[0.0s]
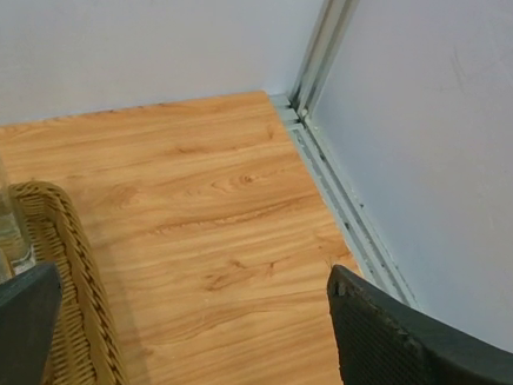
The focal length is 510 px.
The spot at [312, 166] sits 73 centimetres from the camera.
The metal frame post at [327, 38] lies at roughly 69 centimetres from the camera.
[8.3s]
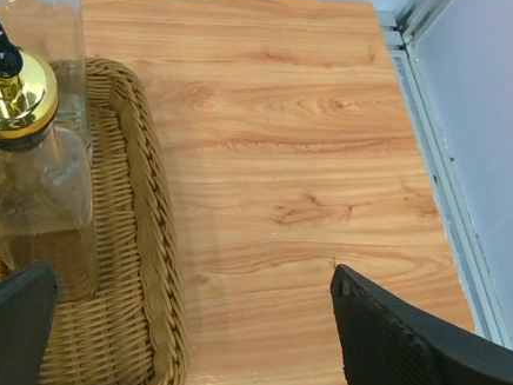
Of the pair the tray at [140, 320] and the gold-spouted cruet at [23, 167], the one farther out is the tray.
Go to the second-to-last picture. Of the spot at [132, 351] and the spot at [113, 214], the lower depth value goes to the spot at [132, 351].
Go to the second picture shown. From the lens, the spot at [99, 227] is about 42 centimetres away.
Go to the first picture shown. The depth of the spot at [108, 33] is 58 centimetres.
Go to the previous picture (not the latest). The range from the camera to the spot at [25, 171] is 58 centimetres.
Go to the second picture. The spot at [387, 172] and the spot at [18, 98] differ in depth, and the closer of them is the spot at [18, 98].
